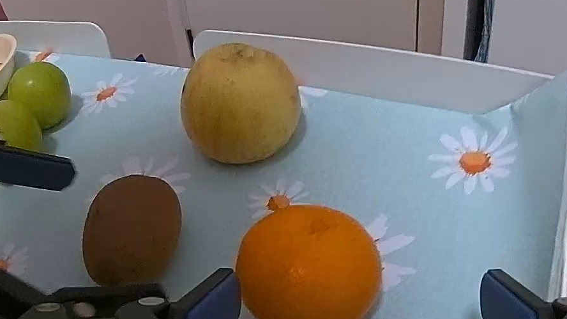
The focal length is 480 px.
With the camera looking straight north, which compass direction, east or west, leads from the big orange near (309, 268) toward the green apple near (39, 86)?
west
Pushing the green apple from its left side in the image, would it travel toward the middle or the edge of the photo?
the middle
